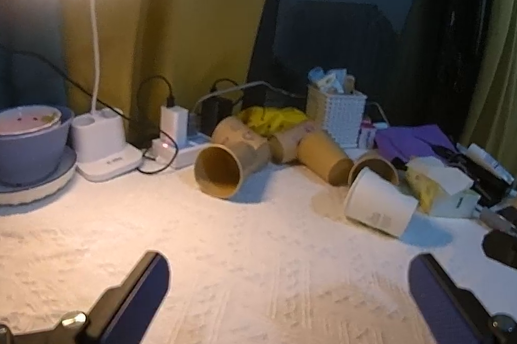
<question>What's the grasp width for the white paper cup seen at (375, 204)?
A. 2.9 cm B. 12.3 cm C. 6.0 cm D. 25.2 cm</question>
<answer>C</answer>
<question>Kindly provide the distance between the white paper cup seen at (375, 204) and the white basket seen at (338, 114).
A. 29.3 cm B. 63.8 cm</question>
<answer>A</answer>
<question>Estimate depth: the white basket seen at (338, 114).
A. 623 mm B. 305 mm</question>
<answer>A</answer>
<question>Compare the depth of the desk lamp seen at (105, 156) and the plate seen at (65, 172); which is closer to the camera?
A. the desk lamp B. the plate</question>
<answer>B</answer>
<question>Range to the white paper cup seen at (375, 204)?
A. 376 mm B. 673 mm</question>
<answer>A</answer>
